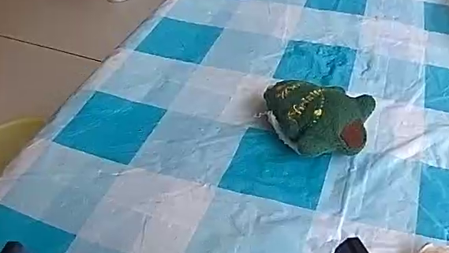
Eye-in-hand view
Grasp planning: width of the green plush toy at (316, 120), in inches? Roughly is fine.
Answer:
My estimate is 2 inches.
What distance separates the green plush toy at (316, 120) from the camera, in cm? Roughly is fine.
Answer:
I'd estimate 26 centimetres.
